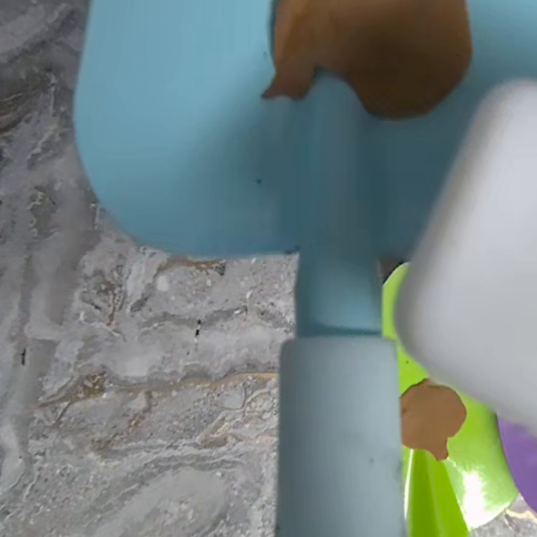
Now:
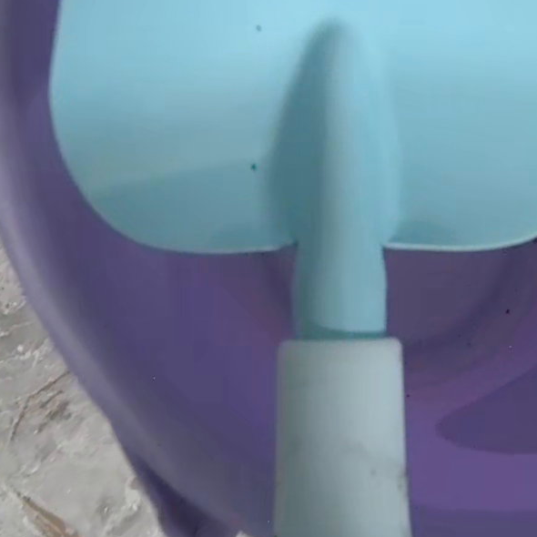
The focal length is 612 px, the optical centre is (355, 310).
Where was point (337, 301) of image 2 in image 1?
moved
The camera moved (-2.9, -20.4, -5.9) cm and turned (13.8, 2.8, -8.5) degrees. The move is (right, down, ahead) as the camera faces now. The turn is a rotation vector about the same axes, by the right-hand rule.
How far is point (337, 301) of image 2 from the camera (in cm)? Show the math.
Match in image 1: it moved, so can't triangulate
Depth ≈ 9.1 cm
